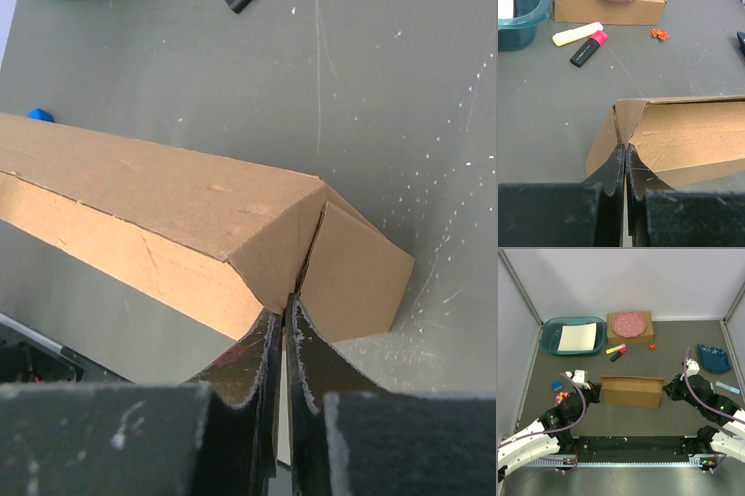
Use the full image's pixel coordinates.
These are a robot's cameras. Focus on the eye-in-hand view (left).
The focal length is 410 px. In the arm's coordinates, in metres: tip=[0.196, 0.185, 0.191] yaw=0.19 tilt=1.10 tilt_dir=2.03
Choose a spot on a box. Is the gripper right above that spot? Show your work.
Box: pixel (151, 208)
Where the gripper would land: (343, 309)
Error right in the image: about -0.049 m
Error up in the image: about 0.038 m
Image right, in the arm's axes = (cos(yaw), sin(yaw)) = (cos(0.19), sin(0.19)) = (0.982, 0.189)
Image up, in the arm's axes = (-sin(yaw), cos(yaw)) = (-0.189, 0.982)
Move = error right * image right + error up * image up = -0.049 * (0.982, 0.189) + 0.038 * (-0.189, 0.982) = (-0.055, 0.028) m
Target = tip + move = (0.196, 0.185) + (-0.055, 0.028) = (0.141, 0.213) m
Length of the move = sqrt((-0.055)^2 + 0.028^2) = 0.062 m
Lined up (within 0.02 m)? 0.062 >= 0.02, so no
